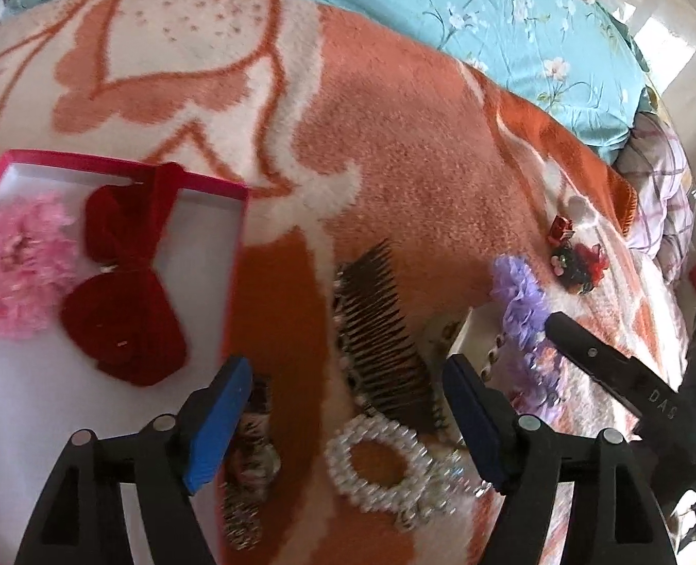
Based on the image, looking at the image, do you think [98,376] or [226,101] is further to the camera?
[226,101]

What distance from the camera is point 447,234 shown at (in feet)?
0.85

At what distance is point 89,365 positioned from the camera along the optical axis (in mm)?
129

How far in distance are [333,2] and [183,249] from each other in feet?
1.16

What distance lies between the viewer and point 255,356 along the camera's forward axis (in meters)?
0.18

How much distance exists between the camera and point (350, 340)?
0.623 ft

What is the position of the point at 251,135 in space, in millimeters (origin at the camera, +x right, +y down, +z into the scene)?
(-83, -125, 243)

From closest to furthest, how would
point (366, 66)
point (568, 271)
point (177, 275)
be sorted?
point (177, 275) → point (568, 271) → point (366, 66)

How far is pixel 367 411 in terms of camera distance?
172 mm

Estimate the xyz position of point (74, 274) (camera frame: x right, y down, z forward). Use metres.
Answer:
(-0.157, -0.003, 0.133)

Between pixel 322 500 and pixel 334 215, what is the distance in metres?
0.20

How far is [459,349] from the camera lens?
183 millimetres

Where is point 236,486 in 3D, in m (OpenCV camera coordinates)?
(-0.062, 0.114, 0.143)

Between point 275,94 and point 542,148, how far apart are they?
0.42 metres

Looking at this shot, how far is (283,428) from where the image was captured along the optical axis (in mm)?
169

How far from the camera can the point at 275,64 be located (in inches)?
10.43

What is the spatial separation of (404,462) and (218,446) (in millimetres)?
122

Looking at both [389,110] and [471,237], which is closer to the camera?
[471,237]

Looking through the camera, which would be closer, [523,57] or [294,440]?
[294,440]

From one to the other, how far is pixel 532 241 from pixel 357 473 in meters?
0.27

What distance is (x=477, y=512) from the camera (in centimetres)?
15.4

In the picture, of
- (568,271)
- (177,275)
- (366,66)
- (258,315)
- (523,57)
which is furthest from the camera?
(523,57)

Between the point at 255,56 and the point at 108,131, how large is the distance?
16.5 centimetres
